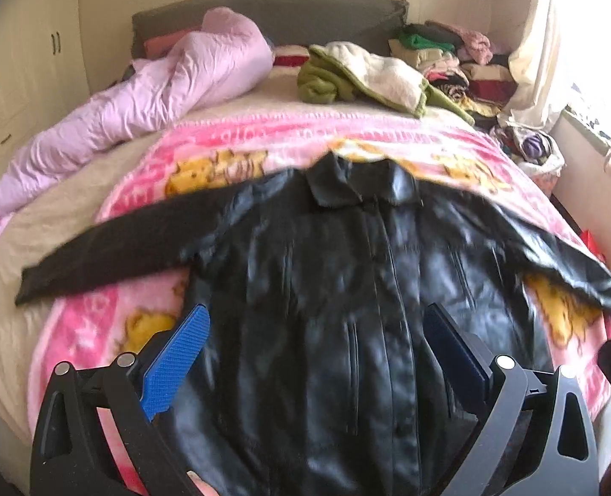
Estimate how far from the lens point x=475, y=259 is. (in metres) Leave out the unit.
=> 0.337
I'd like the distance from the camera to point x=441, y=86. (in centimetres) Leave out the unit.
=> 124.4
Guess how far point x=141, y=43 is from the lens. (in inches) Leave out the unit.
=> 50.0
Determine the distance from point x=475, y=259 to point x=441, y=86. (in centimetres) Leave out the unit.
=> 148.3
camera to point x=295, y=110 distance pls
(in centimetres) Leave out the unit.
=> 77.9
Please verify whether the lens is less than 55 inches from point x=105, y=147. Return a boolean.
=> True
